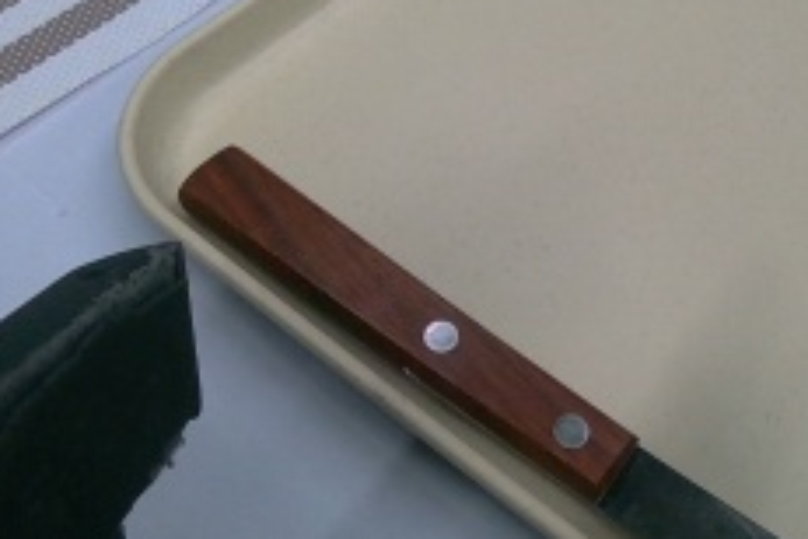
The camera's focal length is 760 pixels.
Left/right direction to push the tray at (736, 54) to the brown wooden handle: left.
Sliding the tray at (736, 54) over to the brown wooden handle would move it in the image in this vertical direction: down.
